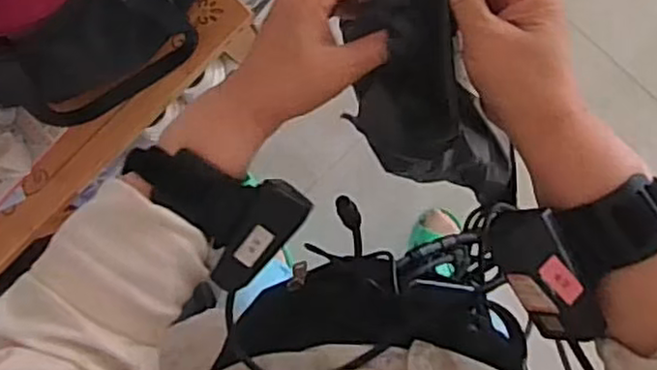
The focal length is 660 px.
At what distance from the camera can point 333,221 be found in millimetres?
1340

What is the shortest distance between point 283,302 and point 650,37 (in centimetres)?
109.2

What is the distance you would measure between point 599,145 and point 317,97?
0.151m

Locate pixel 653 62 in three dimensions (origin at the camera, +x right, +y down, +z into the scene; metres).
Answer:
(0.595, -0.237, 1.307)

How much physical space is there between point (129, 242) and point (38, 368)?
0.251 feet

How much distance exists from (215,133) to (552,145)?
0.600 ft

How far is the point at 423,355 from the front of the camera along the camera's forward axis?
41.8cm

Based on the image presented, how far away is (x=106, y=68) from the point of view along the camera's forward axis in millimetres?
732

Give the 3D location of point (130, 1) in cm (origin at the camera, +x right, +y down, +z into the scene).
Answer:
(-23.1, -21.2, 72.0)

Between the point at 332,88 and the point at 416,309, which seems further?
the point at 416,309

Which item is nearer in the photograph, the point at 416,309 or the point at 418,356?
the point at 418,356

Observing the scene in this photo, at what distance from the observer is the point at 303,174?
1298 mm

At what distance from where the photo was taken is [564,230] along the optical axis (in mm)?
371

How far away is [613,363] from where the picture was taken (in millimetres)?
379

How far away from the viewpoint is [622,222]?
36.0cm

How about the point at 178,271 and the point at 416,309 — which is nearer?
the point at 178,271

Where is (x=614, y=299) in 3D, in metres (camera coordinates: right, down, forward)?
(0.145, 0.056, 0.380)

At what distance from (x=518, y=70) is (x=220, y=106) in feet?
0.537

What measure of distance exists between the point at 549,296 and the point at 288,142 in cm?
94.0

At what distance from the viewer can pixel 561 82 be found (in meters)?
0.364

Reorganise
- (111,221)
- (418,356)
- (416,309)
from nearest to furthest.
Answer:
1. (111,221)
2. (418,356)
3. (416,309)

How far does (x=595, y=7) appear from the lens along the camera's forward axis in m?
1.287

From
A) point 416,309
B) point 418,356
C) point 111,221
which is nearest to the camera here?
point 111,221
